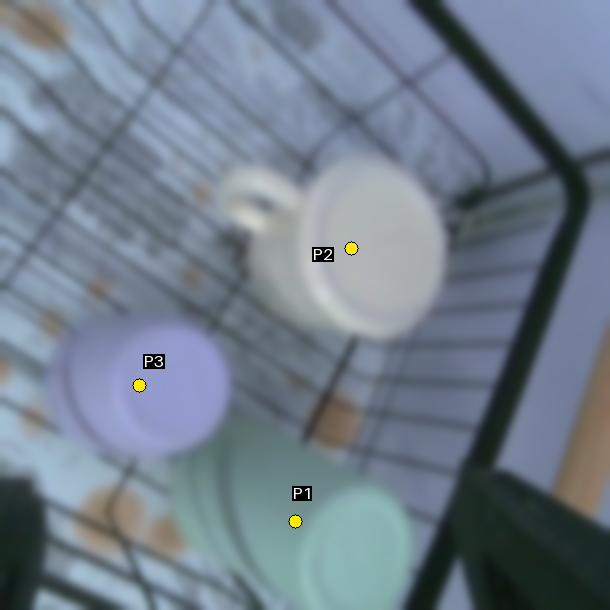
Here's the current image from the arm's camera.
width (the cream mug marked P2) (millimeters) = 122
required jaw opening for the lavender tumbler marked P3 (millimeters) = 62
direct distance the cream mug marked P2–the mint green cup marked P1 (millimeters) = 144
